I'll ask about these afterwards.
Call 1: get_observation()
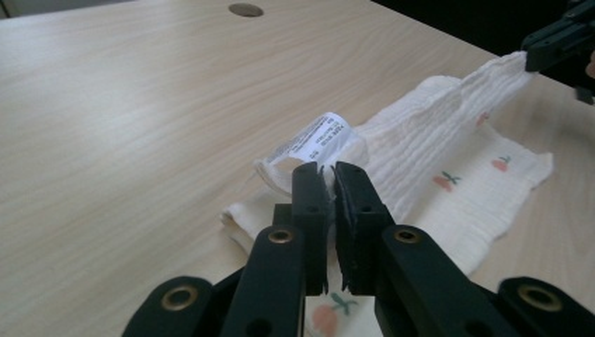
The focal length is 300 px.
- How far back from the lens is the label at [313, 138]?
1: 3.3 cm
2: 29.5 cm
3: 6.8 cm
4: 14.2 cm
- 4
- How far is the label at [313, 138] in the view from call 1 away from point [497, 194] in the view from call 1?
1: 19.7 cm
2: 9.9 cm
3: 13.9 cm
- 1
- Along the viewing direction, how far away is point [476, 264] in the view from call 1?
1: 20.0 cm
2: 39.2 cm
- 1
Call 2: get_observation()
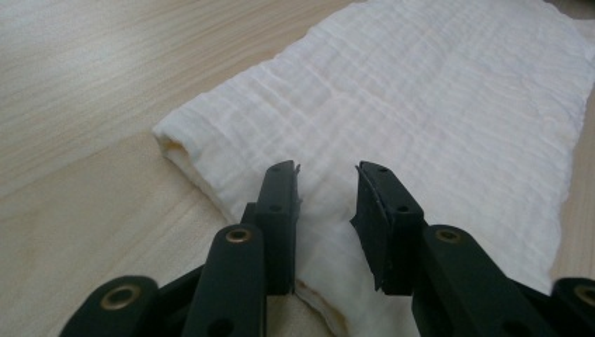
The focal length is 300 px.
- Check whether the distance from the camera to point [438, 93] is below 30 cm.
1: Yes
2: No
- 1
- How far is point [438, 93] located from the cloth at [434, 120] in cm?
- 2.5 cm
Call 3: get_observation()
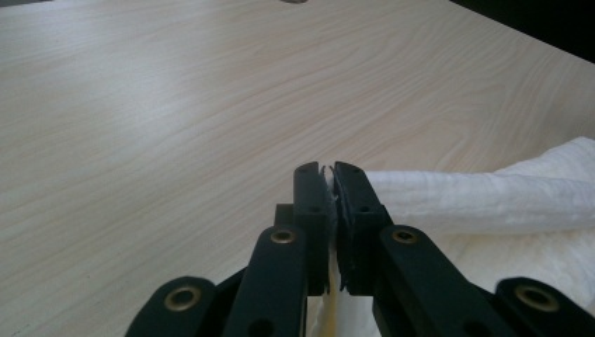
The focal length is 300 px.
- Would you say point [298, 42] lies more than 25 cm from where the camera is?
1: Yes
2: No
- 1
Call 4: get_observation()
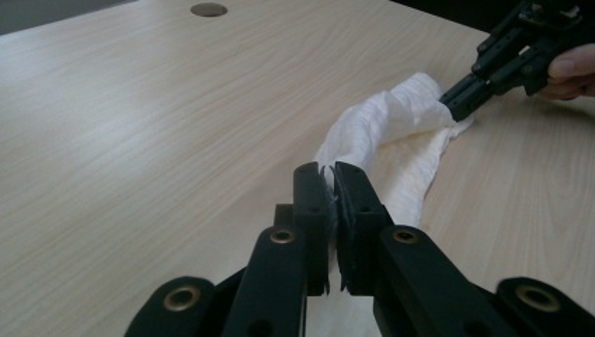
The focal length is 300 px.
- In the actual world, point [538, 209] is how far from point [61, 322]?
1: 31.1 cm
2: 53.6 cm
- 1
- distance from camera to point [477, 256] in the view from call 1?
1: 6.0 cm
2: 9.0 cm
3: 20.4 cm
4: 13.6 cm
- 3
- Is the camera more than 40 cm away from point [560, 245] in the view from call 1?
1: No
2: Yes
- 1
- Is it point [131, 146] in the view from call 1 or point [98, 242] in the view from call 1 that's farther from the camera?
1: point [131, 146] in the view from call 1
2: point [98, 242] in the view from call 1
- 1
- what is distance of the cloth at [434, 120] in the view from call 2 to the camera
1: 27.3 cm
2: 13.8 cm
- 2
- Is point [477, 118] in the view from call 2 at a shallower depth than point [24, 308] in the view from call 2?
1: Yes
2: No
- 2
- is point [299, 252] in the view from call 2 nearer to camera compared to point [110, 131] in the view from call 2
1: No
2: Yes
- 2
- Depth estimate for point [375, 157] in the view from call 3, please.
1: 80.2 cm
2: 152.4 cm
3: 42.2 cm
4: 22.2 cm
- 4
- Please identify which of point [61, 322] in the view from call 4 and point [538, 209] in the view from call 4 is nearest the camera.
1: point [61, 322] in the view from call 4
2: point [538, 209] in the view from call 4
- 1
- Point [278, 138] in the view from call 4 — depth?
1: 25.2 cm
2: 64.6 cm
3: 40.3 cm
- 1
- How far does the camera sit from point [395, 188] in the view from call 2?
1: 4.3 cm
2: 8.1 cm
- 2
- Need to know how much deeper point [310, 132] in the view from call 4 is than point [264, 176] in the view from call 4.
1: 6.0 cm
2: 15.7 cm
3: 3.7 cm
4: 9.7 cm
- 3
